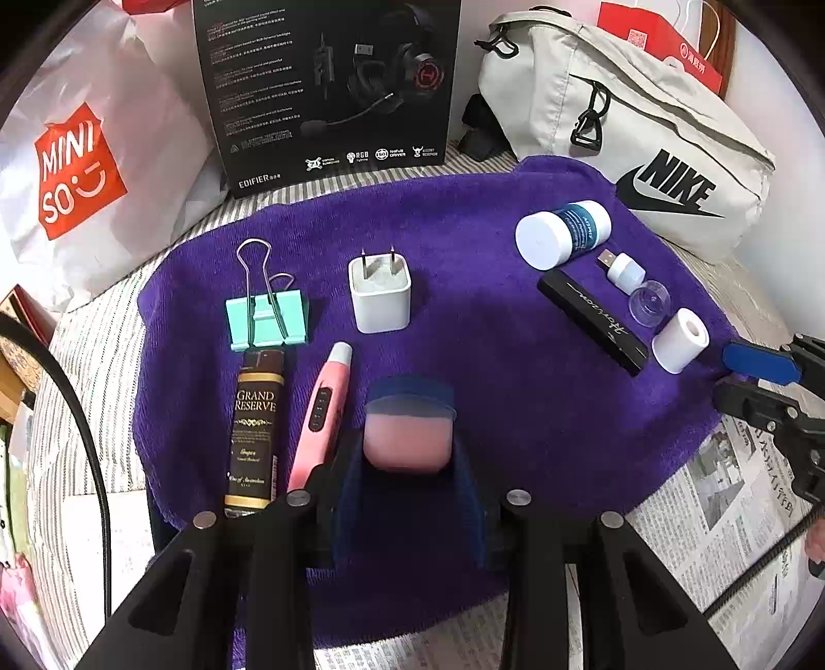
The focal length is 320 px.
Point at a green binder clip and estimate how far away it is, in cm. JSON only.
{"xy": [273, 319], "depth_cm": 14.4}
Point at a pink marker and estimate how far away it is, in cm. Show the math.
Position in the image: (328, 399)
Endpoints: (306, 413), (339, 422)
Size in the image = sqrt((339 - 306)^2 + (422 - 413)^2) = 34 px
Real size ≈ 1.3 cm
Depth = focal length * real size / size in the image = 320 * 1.3 / 34 = 12.2 cm
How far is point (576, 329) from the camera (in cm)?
16.2
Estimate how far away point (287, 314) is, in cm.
14.4
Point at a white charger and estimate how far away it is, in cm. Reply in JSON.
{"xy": [379, 280], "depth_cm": 13.8}
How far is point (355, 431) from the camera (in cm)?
11.6
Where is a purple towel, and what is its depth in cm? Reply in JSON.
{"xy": [568, 429], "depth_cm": 13.1}
